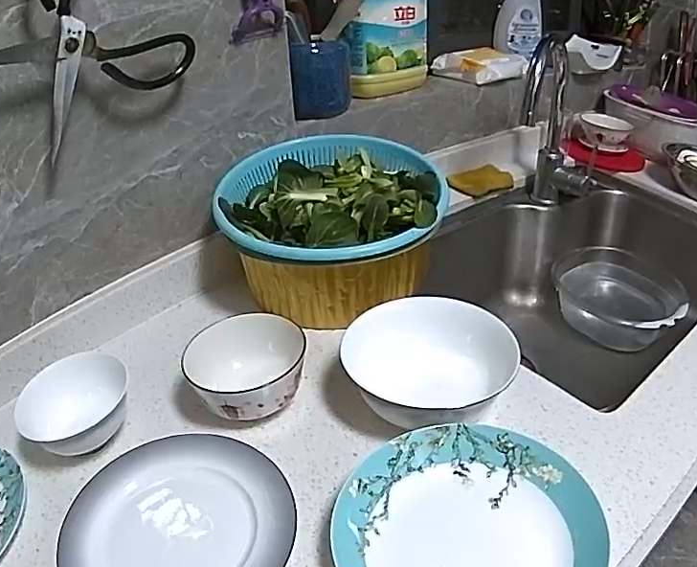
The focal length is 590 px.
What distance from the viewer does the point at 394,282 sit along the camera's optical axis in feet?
2.085

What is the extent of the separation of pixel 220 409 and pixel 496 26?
964 mm

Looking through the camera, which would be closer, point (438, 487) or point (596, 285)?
point (438, 487)

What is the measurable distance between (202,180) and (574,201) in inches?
28.11

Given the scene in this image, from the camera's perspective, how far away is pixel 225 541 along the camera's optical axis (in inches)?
16.47

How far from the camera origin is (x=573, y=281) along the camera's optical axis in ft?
3.475

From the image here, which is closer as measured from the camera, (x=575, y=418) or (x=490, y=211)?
(x=575, y=418)

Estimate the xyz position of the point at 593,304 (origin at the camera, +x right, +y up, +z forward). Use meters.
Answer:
(0.451, -0.020, 1.029)

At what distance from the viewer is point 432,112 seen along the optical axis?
3.097ft

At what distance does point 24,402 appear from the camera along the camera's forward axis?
497 mm

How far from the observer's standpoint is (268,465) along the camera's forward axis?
0.469 m

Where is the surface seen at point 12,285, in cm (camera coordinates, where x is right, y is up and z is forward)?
(-36.1, 1.9, 56.7)

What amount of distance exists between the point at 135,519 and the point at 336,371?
0.808ft

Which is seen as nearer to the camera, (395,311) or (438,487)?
(438,487)

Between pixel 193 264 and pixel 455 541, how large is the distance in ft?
1.535

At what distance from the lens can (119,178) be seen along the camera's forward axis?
2.029ft

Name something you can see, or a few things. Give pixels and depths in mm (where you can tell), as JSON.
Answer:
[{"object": "patterned bowl", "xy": [241, 365], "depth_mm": 594}, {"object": "large teal plate", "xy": [469, 541], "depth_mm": 401}, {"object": "small white bowl", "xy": [73, 401], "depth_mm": 544}, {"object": "teal colander", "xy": [329, 201], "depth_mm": 587}, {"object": "grey-rimmed plate", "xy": [176, 538], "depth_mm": 421}, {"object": "clear bowl", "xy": [617, 297]}]

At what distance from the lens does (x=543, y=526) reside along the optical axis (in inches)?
15.89
